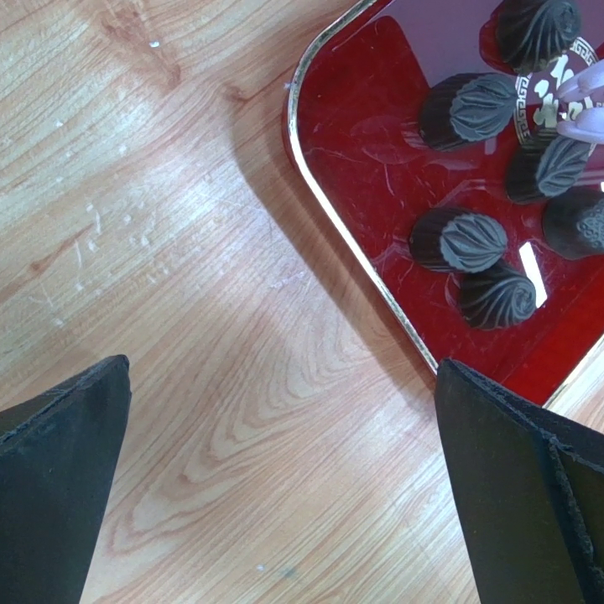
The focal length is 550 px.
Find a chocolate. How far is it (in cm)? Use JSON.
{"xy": [468, 107], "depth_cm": 18.3}
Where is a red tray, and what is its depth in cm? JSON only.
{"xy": [398, 44], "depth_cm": 18.3}
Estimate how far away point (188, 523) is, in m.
0.182
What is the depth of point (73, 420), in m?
0.110
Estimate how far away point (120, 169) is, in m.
0.154
